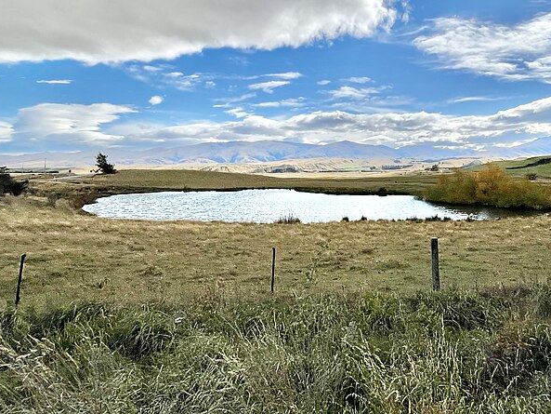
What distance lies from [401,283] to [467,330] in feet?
27.7

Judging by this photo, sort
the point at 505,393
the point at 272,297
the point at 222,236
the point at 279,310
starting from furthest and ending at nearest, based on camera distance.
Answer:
the point at 222,236, the point at 272,297, the point at 279,310, the point at 505,393

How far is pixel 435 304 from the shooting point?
9.00 meters

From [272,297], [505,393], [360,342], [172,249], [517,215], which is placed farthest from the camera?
[517,215]

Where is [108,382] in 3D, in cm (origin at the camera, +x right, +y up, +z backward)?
(-209, -224, -612)

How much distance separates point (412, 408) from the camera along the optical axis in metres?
5.07

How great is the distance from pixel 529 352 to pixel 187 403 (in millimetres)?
4940

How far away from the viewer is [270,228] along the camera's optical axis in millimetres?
37542

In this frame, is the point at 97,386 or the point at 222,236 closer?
the point at 97,386

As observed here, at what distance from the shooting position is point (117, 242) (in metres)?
28.1

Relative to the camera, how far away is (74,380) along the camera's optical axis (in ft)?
22.3

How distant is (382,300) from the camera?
9.21 metres

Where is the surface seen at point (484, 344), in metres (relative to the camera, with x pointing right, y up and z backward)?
(3.26, -2.15, -6.77)

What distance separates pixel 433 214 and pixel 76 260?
50.2 m

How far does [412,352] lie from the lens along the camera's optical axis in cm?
641

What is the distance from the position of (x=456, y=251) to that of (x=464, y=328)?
16.5 m

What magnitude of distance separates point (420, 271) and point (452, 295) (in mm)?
9384

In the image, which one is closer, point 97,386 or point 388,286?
point 97,386

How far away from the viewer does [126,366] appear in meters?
6.91

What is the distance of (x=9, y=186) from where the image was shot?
2294 inches

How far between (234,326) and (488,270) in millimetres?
13443

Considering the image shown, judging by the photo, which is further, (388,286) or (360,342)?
(388,286)

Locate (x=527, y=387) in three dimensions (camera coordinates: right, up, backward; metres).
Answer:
(3.43, -2.46, -5.84)
